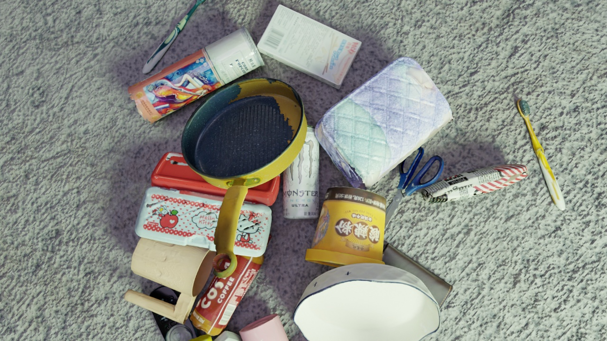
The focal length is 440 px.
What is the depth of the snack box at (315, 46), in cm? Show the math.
Edge pixels: (266, 26), (350, 65)
Actual size parallel to the image plane ≈ 15.6 cm
Size in the image = √((350 - 266)² + (65 - 26)²) = 93 px
Distance = focal length · actual size / size in the image = 440 · 15.6 / 93 = 73.8 cm
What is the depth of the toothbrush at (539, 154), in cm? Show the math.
Edge pixels: (519, 98), (562, 210)
Actual size parallel to the image plane ≈ 19.3 cm
Size in the image = √((562 - 519)² + (210 - 98)²) = 120 px
Distance = focal length · actual size / size in the image = 440 · 19.3 / 120 = 70.8 cm
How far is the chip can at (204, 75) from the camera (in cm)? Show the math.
Edge pixels: (136, 107), (255, 44)
Actual size parallel to the image plane ≈ 22.1 cm
Size in the image = √((255 - 136)² + (107 - 44)²) = 135 px
Distance = focal length · actual size / size in the image = 440 · 22.1 / 135 = 72.0 cm
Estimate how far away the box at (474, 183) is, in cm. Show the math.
Edge pixels: (422, 196), (527, 170)
Actual size parallel to the image plane ≈ 16.9 cm
Size in the image = √((527 - 422)² + (196 - 170)²) = 108 px
Distance = focal length · actual size / size in the image = 440 · 16.9 / 108 = 68.9 cm
